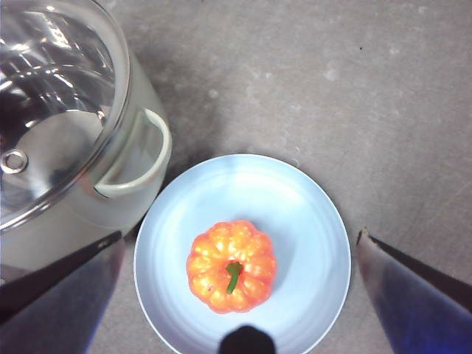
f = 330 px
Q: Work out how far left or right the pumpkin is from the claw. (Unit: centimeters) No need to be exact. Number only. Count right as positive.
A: -1
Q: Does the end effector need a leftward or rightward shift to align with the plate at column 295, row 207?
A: right
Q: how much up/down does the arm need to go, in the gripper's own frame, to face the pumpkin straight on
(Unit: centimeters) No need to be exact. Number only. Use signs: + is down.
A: 9
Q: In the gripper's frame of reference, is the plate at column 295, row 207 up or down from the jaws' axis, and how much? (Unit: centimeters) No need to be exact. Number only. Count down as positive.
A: 8
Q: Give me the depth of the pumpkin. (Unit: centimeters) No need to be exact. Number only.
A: 27
